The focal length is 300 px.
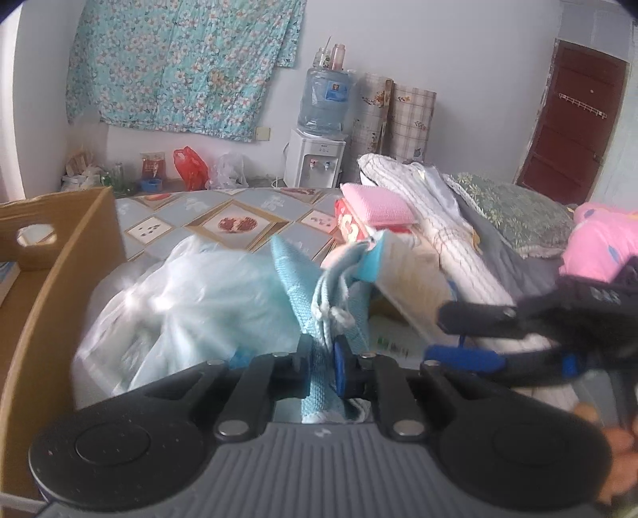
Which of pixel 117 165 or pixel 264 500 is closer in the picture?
pixel 264 500

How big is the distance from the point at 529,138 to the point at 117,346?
2.903 metres

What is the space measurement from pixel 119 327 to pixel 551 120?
2.968m

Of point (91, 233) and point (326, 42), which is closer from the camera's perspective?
point (91, 233)

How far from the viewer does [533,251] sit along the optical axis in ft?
1.665

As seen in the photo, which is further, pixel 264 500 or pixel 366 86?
pixel 366 86

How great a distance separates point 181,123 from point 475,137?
195.9 cm

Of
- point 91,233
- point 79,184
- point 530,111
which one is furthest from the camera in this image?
point 530,111

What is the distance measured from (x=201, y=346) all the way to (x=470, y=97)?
2192mm

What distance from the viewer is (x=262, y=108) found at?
150.0 centimetres

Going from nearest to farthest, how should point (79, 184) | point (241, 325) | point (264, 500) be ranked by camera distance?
point (264, 500)
point (241, 325)
point (79, 184)

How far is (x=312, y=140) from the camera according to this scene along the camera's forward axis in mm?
1477

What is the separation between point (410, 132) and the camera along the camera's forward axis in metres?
1.595

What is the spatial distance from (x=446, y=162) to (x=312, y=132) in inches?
39.75

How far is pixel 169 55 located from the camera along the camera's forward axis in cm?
111.5

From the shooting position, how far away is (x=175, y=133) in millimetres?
1421

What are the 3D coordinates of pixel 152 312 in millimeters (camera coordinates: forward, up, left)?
(170, -26, 112)

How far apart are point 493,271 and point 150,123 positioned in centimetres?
175.3

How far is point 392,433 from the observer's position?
0.058 metres

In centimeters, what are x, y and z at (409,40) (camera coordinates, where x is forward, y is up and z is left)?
(133.1, 139.5, -50.8)

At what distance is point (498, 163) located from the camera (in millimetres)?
2026

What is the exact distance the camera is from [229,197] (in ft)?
1.698

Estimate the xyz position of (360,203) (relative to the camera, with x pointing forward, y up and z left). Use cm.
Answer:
(40.7, 9.6, -5.0)
